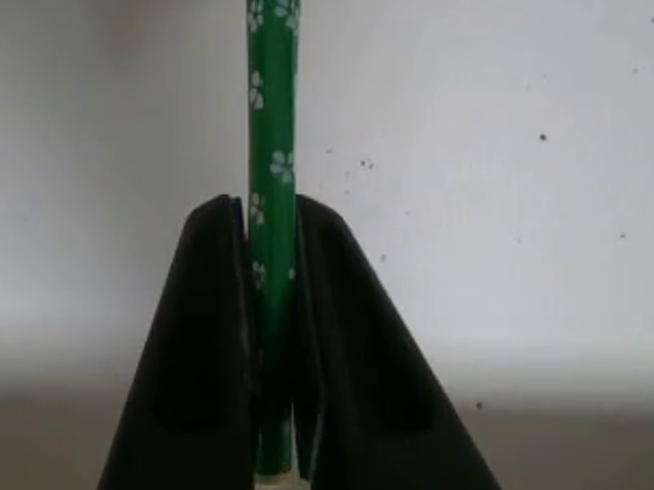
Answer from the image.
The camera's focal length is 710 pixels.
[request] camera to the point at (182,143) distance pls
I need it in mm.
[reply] 184 millimetres
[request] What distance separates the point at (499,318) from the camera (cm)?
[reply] 24.1 centimetres
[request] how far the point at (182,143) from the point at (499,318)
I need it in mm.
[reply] 121 millimetres
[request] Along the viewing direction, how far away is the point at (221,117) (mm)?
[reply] 183 millimetres
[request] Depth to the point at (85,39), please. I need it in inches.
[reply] 6.5 inches
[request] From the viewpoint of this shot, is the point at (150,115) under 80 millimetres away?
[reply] nope
